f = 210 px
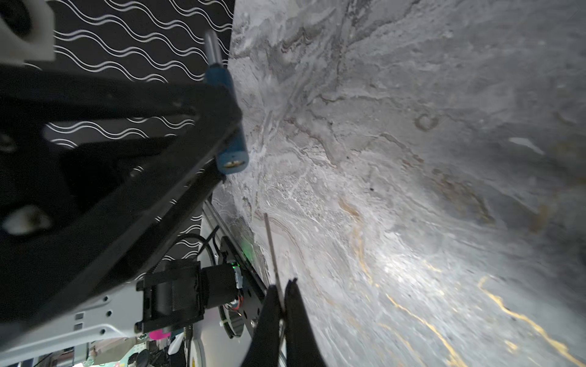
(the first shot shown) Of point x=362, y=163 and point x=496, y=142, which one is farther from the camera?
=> Point x=362, y=163
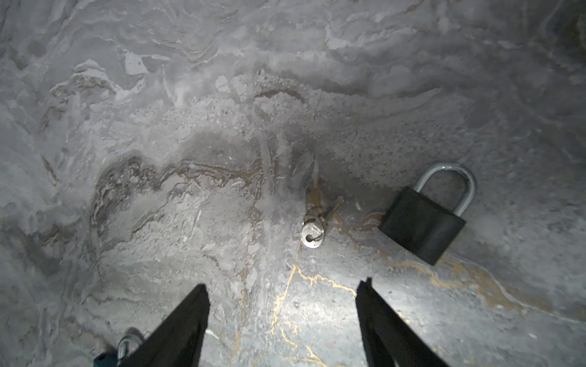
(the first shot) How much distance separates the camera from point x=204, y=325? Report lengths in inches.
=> 21.5 in
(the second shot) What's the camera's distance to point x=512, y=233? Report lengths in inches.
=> 4.2 in
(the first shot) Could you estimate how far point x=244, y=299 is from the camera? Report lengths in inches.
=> 13.9 in
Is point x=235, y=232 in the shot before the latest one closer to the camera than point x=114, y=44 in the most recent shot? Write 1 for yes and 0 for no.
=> 0
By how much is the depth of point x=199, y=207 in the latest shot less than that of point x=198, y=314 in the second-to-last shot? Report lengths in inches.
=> 5.1 in
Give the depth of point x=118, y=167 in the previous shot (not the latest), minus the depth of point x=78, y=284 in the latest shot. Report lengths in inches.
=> -5.4 in
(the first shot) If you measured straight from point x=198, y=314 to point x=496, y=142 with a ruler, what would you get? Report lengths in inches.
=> 14.8 in
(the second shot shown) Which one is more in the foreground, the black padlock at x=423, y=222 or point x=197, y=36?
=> The black padlock at x=423, y=222
